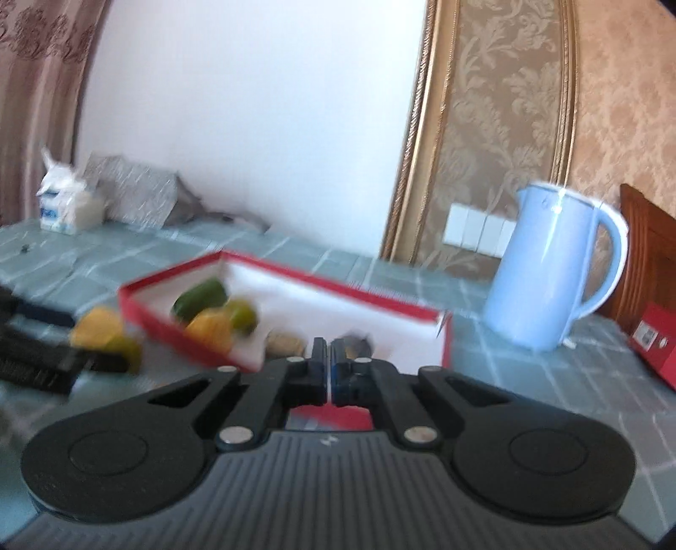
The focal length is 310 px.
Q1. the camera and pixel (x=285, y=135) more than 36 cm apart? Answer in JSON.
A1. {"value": true}

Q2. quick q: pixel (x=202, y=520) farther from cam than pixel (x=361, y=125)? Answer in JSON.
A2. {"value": false}

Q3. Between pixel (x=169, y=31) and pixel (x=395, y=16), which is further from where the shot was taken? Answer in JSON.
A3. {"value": "pixel (x=169, y=31)"}

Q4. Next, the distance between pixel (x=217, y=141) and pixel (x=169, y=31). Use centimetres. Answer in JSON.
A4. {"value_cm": 48.7}

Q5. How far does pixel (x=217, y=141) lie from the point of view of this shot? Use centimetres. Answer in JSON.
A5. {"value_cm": 80.8}

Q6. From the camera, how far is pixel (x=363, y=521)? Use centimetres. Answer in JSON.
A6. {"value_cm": 3.5}

